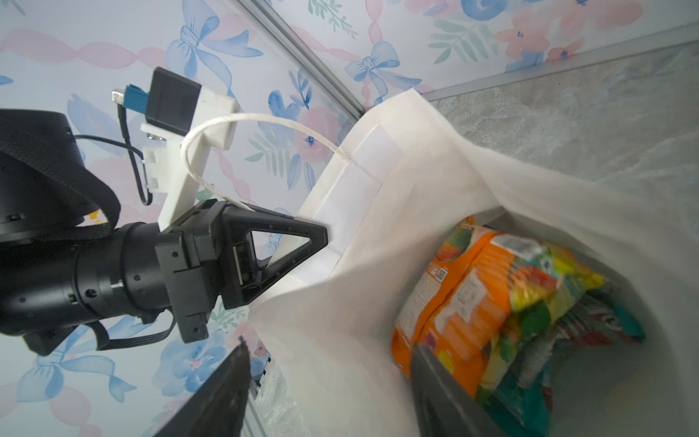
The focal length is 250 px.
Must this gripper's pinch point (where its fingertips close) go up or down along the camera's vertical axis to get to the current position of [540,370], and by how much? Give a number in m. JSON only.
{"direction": "down", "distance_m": 0.066}

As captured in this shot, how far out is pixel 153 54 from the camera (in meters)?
0.425

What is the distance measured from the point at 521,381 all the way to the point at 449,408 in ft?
0.665

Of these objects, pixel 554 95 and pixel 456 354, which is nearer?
pixel 456 354

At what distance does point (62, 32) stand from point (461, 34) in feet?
1.985

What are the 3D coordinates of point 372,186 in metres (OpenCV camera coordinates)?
(0.034, -0.025, 0.202)

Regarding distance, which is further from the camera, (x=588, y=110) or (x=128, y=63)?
(x=128, y=63)

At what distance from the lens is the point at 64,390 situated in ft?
1.352

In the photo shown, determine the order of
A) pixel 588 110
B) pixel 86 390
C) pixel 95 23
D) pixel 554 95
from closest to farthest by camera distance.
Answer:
pixel 588 110 < pixel 554 95 < pixel 95 23 < pixel 86 390

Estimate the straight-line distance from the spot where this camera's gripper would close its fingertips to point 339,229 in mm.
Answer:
122

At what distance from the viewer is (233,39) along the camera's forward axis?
497mm

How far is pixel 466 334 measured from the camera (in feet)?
0.650

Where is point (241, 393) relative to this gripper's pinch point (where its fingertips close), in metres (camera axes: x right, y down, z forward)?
(-0.024, -0.005, -0.026)

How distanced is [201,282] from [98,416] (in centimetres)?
55.7

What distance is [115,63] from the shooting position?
397 mm

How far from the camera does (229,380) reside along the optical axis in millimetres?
68

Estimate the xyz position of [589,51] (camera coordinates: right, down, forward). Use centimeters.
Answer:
(35.0, -21.1, 33.1)

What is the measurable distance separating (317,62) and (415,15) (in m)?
0.254

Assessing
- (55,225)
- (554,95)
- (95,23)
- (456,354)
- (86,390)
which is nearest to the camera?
(55,225)

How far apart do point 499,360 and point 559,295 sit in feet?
0.210

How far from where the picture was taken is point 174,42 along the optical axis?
442mm

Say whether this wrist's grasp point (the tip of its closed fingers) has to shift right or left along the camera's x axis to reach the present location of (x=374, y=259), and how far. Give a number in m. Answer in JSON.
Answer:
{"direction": "right", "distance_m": 0.042}

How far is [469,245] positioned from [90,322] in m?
0.292

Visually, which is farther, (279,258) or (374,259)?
(374,259)

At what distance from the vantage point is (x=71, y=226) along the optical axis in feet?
0.512

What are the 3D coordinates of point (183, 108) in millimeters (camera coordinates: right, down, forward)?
(-89, -63, 148)

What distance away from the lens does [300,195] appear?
0.641 m
